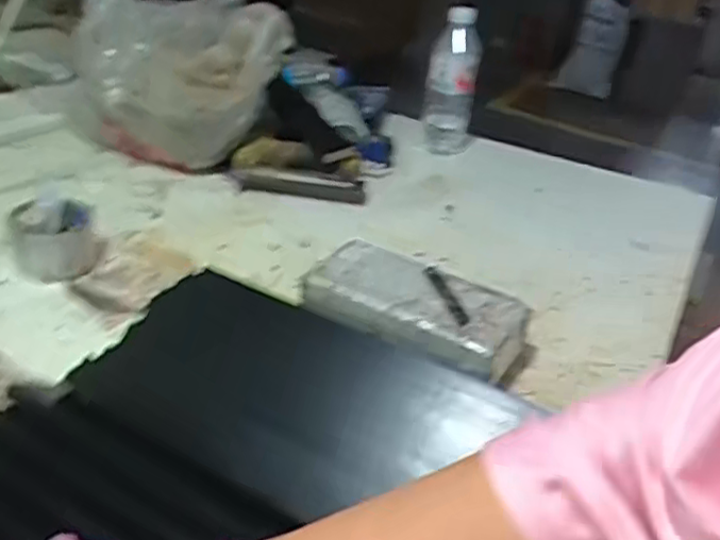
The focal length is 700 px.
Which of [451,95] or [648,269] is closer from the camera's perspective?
[648,269]

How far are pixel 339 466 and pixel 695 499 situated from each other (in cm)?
27.7

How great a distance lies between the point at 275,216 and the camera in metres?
0.936

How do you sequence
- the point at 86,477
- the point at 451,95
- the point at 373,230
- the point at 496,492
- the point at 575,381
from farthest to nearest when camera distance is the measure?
the point at 451,95
the point at 373,230
the point at 575,381
the point at 86,477
the point at 496,492

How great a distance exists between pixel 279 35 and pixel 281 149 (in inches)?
6.48

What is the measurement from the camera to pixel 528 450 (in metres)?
0.323

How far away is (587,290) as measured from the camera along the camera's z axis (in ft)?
2.718

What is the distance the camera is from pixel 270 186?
3.239 ft

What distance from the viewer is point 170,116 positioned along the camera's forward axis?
98.4 centimetres

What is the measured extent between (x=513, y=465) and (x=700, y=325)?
1645mm

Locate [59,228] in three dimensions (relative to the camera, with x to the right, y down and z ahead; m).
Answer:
(-0.320, -0.045, 0.740)

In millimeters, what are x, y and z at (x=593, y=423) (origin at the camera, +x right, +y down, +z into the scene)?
(107, 70, 318)

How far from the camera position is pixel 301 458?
50.0cm

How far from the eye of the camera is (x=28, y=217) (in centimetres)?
76.9

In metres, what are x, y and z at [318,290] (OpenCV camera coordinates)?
(-0.041, 0.020, 0.686)

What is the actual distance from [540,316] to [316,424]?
33.8 centimetres

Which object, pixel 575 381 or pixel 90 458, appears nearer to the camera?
pixel 90 458

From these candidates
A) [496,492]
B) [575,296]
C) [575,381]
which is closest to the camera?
[496,492]

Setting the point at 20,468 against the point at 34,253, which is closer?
the point at 20,468

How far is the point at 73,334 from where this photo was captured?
68.2cm

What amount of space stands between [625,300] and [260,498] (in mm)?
525

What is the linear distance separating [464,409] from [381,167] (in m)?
0.580

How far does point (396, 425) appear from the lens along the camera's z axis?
0.535 meters
